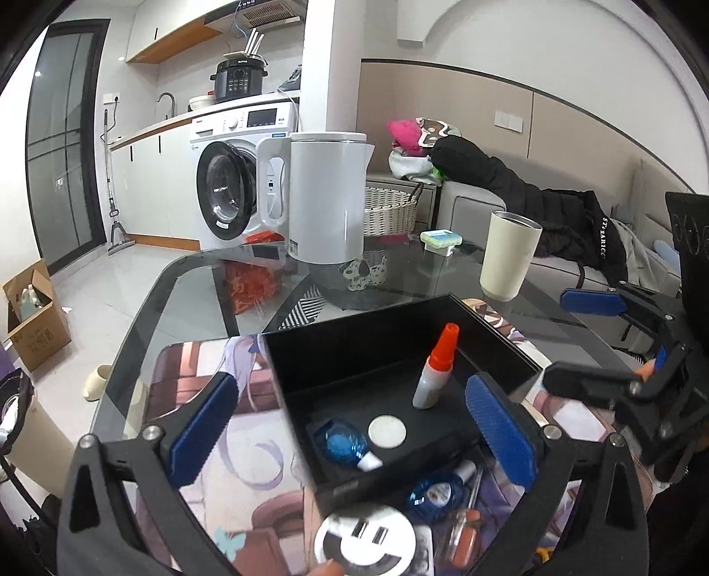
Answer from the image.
viewer distance to the spot at (239,90) (m):
1.01
measured depth of the spot at (554,117) (m):
1.01
nearer to lens (the spot at (340,67) / the spot at (323,239)):
spot at (323,239)
straight-line distance the spot at (169,254) to the spot at (139,248) (m):
0.45
excess range of the spot at (139,248) relative to the spot at (443,360) (m):
1.47
sensor-to-spot at (169,254) distance (m):
1.56
